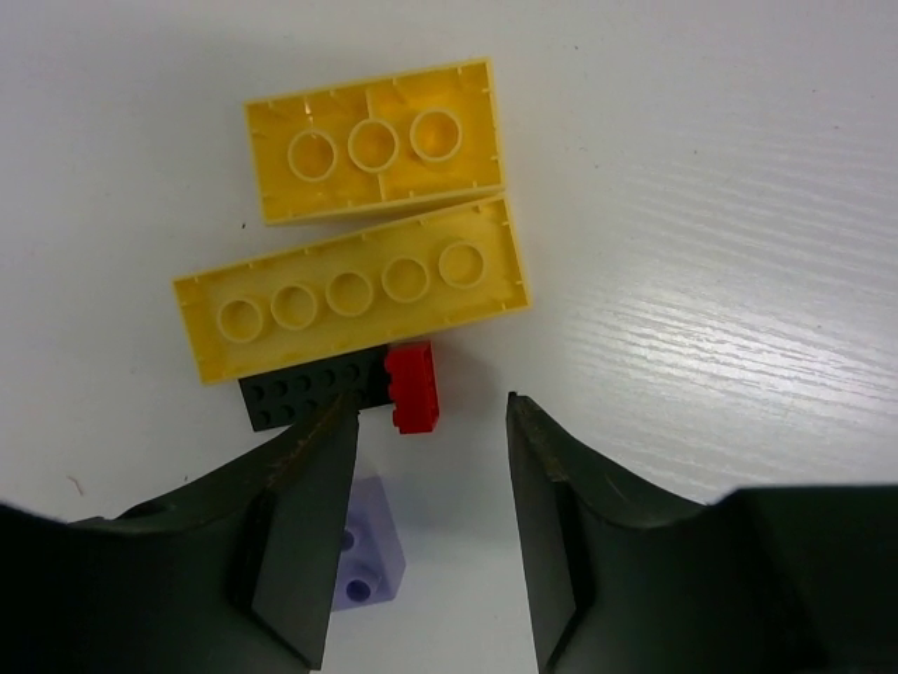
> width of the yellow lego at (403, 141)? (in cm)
3.3cm
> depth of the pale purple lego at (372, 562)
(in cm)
15.6cm
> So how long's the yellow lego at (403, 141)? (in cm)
6.1cm
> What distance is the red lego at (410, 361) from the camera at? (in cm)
15.3cm
